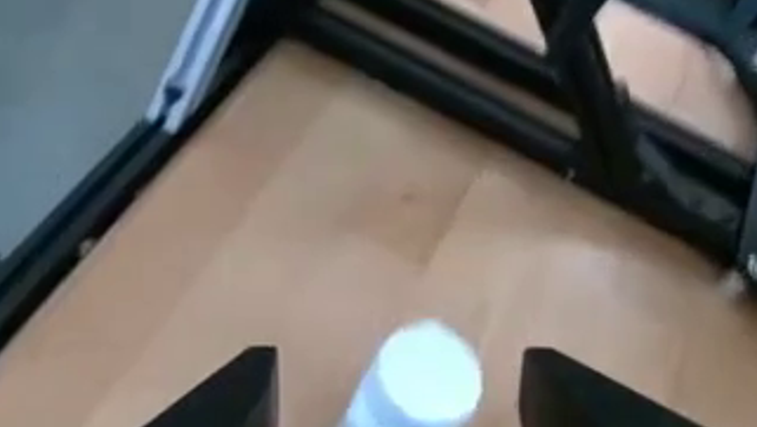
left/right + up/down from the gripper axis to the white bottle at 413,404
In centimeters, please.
2.1 cm to the right, 8.4 cm down.
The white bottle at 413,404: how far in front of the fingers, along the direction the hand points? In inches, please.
5.4 in.
